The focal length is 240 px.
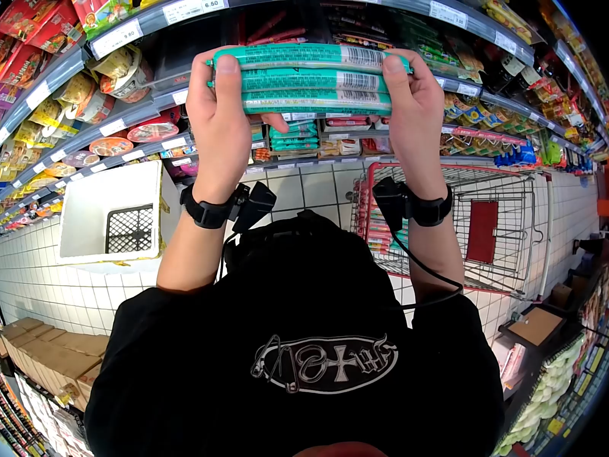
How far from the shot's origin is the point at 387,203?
0.263 meters

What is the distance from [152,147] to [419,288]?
3.147ft

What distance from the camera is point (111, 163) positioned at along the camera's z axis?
0.734m

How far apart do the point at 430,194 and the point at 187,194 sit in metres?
0.265

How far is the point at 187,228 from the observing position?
0.822 ft

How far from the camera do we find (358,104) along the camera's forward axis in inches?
7.39

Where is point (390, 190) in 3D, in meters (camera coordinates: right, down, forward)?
(0.098, -0.042, 0.252)

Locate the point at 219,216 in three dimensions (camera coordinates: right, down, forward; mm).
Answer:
(-92, -13, 243)

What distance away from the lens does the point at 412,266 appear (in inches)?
13.26

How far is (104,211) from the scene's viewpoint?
1.073m

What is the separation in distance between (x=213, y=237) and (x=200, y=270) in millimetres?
49

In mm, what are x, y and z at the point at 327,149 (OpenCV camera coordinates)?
(137, -438, 1258)

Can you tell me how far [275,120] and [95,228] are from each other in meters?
1.539

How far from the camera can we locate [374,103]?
0.188 m

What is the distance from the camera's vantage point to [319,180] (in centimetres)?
146.8

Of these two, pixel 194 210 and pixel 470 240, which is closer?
pixel 194 210

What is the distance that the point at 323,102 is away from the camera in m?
0.185

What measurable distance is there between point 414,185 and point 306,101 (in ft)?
0.481

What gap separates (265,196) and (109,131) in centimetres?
62.7
